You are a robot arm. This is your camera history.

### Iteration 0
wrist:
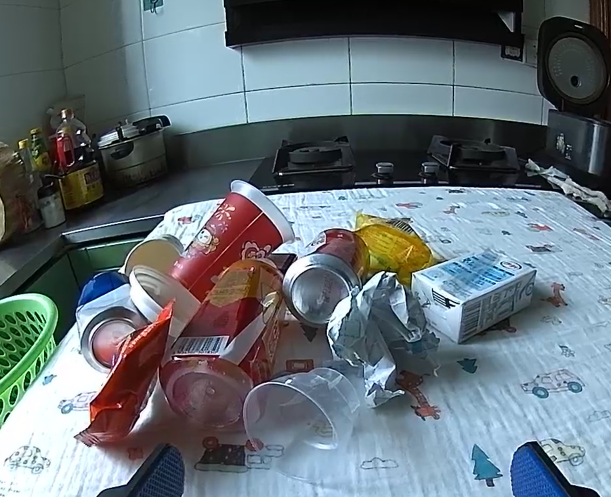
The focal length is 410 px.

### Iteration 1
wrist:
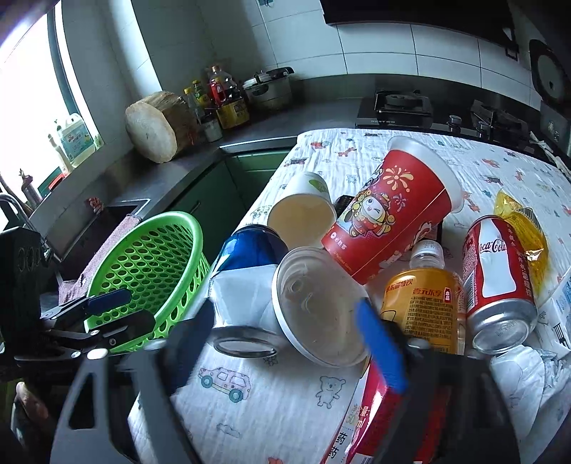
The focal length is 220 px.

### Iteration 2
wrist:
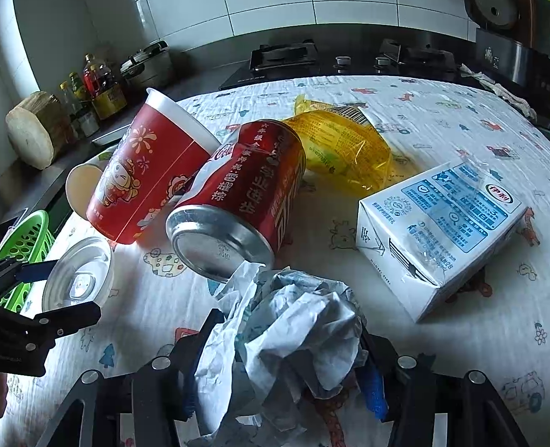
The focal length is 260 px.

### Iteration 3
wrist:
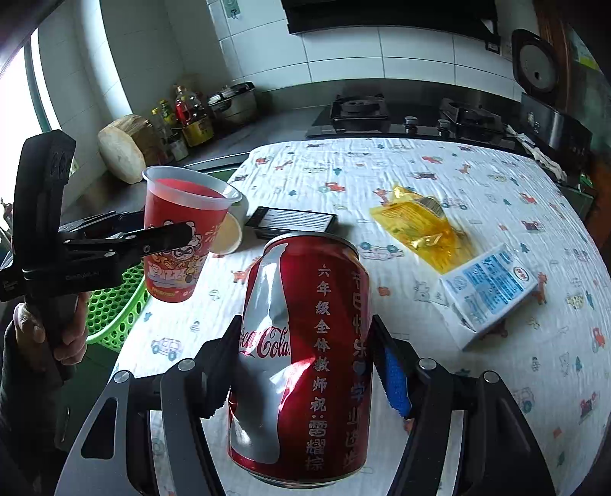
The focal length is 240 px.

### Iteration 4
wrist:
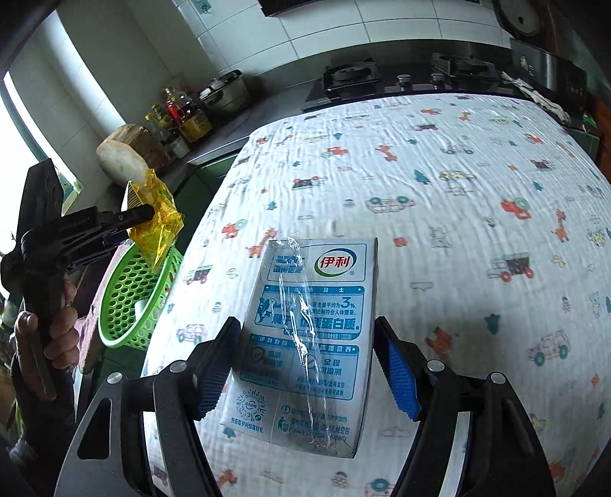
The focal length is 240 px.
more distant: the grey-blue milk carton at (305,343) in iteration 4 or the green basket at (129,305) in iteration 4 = green basket
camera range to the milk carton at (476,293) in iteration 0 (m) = 0.306
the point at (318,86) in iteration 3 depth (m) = 0.846
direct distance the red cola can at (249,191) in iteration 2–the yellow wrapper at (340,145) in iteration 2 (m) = 0.087
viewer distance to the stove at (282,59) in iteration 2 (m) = 0.652
